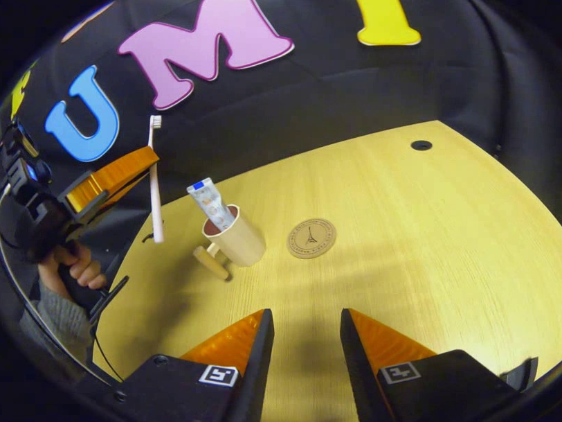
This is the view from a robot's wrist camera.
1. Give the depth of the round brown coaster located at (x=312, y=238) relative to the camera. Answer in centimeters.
38.2 centimeters.
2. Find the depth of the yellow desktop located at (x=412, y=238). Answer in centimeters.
28.9 centimeters.
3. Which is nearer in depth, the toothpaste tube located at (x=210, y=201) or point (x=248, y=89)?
The toothpaste tube located at (x=210, y=201).
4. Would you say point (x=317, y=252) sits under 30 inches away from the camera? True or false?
True.
